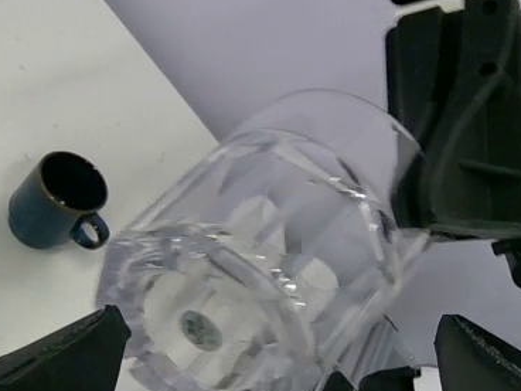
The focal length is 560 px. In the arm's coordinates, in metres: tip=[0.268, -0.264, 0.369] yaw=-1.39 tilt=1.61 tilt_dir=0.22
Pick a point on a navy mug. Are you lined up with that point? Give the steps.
Navy mug: at (54, 207)
Going straight down, the gripper lands at: (277, 323)
Offset right in the picture ≈ -0.016 m
Offset up in the picture ≈ 0.249 m
Picture right, in the arm's axes = (cos(yaw), sin(yaw)) = (cos(-1.39), sin(-1.39)) = (0.180, -0.984)
Picture up, in the arm's axes = (-sin(yaw), cos(yaw)) = (0.984, 0.180)
Move = offset right × picture right + offset up × picture up = -0.016 × (0.180, -0.984) + 0.249 × (0.984, 0.180) = (0.242, 0.061) m
Target = tip + move = (0.268, -0.264) + (0.242, 0.061) = (0.510, -0.203) m
Distance to move = √(0.242² + 0.061²) = 0.250 m
Lined up (within 0.02 m)? 0.250 ≥ 0.02, so no
